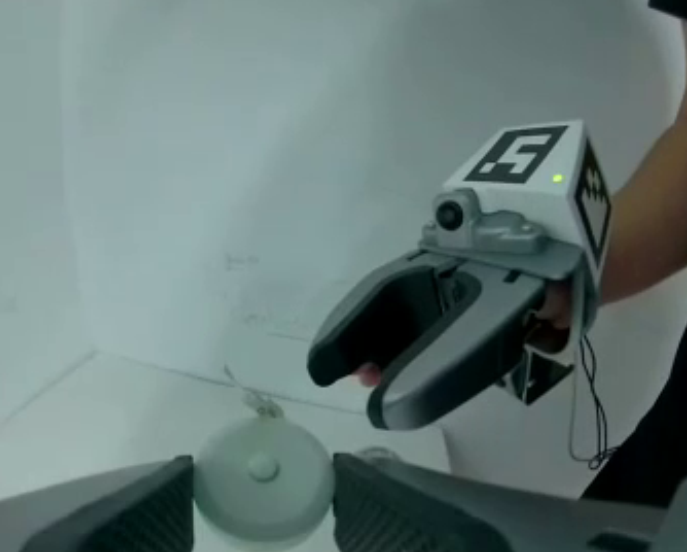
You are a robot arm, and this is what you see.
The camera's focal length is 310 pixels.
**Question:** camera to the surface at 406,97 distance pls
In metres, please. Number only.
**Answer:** 0.325

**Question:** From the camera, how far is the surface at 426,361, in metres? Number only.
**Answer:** 0.123

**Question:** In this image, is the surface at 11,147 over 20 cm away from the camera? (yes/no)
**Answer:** Yes.

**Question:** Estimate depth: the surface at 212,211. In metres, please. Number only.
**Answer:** 0.369

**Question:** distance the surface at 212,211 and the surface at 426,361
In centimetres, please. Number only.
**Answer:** 33.8

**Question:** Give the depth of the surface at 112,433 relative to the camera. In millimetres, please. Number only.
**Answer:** 282

